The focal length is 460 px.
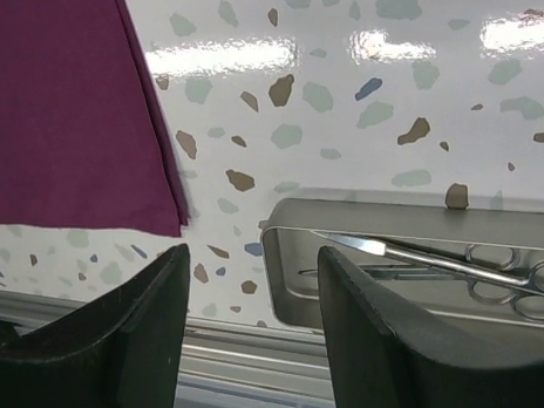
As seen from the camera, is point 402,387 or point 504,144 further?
point 504,144

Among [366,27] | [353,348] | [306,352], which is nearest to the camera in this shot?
[353,348]

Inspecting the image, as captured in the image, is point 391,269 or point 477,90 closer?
point 477,90

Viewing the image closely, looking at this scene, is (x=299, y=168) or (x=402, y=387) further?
(x=299, y=168)

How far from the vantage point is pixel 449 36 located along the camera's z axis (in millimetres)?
211

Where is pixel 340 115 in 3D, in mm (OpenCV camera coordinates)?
(37, -48, 249)

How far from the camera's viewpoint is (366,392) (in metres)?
0.086

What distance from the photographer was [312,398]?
1.363ft

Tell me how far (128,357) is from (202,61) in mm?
203

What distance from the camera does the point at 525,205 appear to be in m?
0.250

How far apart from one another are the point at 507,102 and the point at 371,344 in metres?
0.183

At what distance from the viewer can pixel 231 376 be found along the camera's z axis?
43.2cm

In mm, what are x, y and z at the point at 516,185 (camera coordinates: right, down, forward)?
(128, -10, 245)

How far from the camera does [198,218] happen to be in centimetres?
32.5

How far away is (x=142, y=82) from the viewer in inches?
10.66

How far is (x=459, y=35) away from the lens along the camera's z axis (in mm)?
210

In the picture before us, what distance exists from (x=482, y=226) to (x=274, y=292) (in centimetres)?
13.8

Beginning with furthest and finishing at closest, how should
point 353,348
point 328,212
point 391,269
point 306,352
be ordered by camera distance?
point 306,352, point 391,269, point 328,212, point 353,348

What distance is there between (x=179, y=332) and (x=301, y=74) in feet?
0.520

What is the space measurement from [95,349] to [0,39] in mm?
284

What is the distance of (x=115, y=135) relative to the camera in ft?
0.976

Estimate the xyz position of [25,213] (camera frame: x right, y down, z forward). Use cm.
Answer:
(-20.5, 0.8, 37.4)

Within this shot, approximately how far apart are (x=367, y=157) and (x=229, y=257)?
13.4 centimetres
